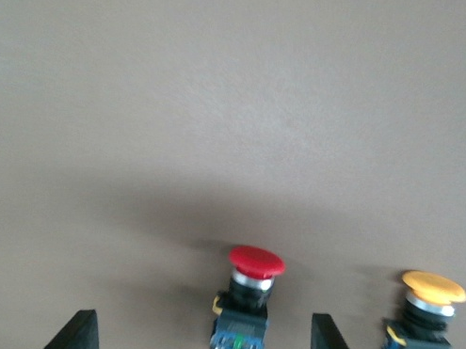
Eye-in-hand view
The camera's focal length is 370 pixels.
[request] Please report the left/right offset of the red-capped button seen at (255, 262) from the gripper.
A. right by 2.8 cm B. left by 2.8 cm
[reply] A
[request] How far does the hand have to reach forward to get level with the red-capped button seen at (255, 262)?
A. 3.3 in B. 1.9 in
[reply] A
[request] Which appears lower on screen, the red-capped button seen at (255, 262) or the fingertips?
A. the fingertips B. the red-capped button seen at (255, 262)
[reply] A
